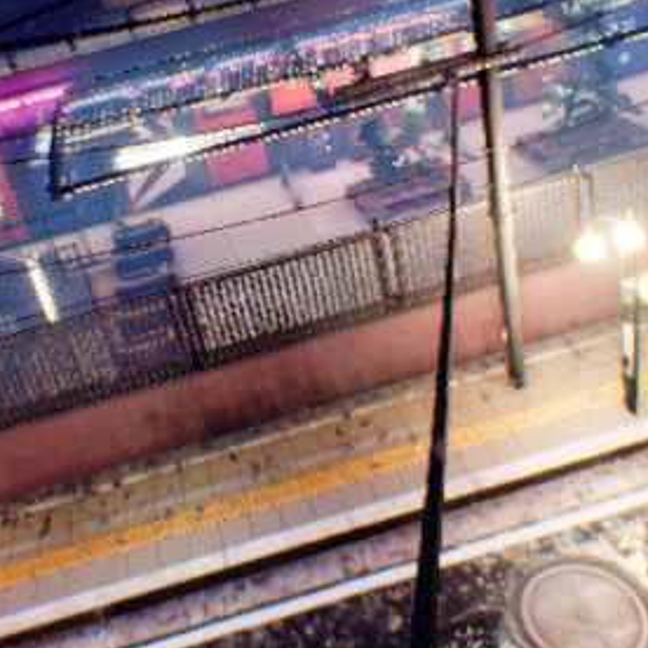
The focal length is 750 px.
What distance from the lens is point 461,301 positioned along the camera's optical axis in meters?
9.69

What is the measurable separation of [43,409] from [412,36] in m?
26.5

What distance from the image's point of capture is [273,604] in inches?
314

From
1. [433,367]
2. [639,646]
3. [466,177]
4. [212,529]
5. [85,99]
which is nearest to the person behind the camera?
[639,646]

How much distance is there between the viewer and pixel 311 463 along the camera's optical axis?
9.18 metres

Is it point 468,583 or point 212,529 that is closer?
point 468,583

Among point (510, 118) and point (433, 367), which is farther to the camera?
point (510, 118)

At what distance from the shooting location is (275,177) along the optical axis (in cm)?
3248

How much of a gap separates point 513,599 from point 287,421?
11.0ft

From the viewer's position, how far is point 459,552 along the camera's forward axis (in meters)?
8.16

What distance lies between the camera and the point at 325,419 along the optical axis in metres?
9.78

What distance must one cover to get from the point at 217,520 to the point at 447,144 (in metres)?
26.1

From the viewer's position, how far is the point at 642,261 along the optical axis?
33.1 ft

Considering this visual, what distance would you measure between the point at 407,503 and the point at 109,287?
2038 centimetres

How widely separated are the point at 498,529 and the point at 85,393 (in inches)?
196

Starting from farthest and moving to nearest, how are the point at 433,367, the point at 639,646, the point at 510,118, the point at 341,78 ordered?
the point at 510,118 > the point at 341,78 > the point at 433,367 > the point at 639,646

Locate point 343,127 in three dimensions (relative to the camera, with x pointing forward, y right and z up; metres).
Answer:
(31.77, 0.76, 8.57)

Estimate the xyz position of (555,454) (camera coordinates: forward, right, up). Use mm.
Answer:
(8738, 2435, -1327)

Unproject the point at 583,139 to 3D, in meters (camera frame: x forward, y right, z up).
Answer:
(28.50, 9.51, 7.03)

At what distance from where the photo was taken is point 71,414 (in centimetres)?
906

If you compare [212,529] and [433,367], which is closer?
[212,529]

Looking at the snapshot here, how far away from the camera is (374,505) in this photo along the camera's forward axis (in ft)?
28.0

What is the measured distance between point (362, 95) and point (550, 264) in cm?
380
